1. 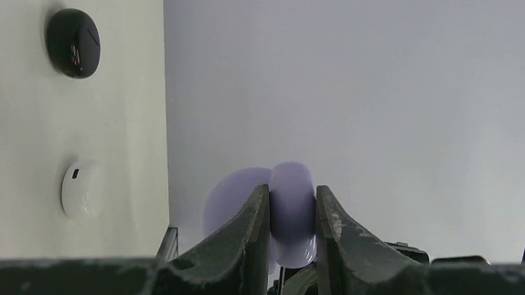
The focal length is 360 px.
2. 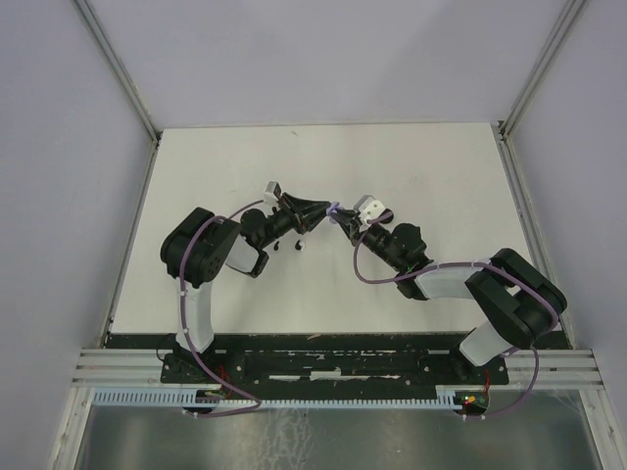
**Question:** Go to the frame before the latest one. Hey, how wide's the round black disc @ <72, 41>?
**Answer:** Approximately 1.5 inches

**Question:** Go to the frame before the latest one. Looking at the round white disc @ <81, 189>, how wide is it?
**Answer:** Approximately 1.2 inches

